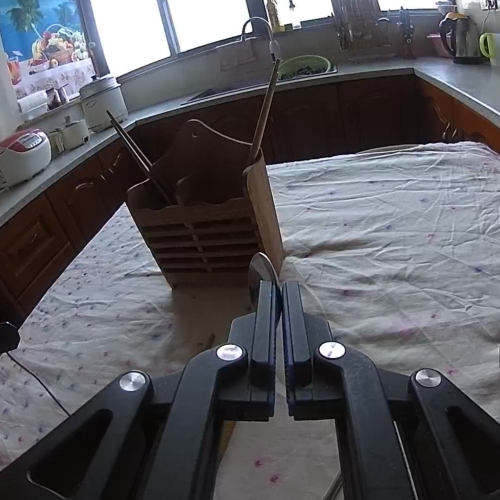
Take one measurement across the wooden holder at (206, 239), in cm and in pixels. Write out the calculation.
True span ≈ 18.5 cm
Edge pixels: (182, 126), (218, 283)
Span in pixels = sqrt((218 - 182)^2 + (283 - 126)^2) = 161 px
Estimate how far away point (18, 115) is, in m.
1.268
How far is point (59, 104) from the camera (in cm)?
157.5
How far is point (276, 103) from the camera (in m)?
1.386
